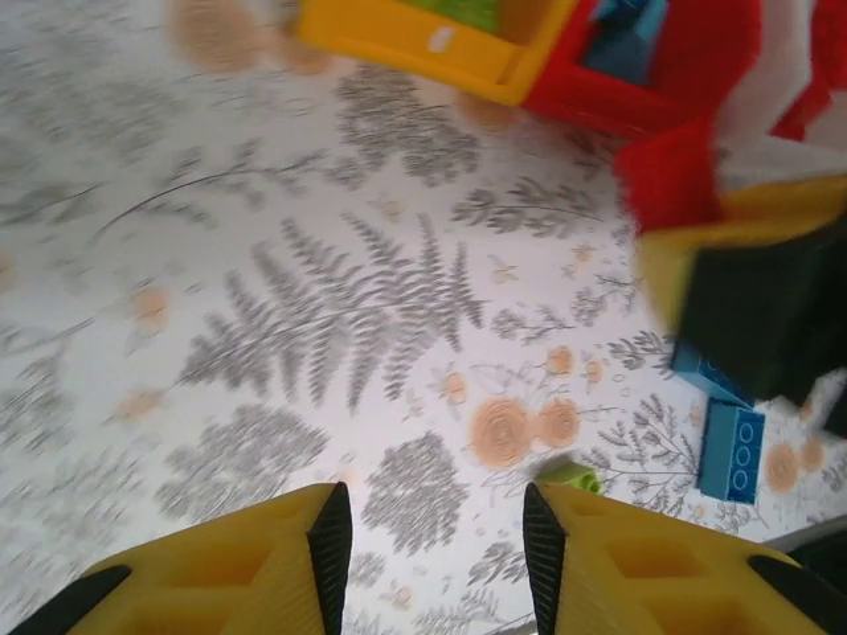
[request] Which of these two is closer to the gripper's fingertips: the orange-yellow container at [401, 36] or the red container at [710, 39]?
[reply] The orange-yellow container.
[request] Imagine the robot picked up the orange-yellow container at [401, 36] and placed it at the blue brick at [731, 455]. Would it have moved the object closer to the camera or farther from the camera?
[reply] Farther.
[request] Down or up in the picture: which way must the red container at [710, 39] go to end up at the blue brick at [731, 455]?
[reply] Down.
[request] To reach the orange-yellow container at [401, 36], which way would the blue brick at [731, 455] need to slide across the image, right or left?
[reply] Left.
[request] The orange-yellow container at [401, 36] is where the blue lego at [622, 49] has to end up. Which way does it move, left or right?
[reply] Left.
[request] In the image, should the blue brick at [731, 455] move up or down to reach the blue lego at [622, 49]?
[reply] Up.
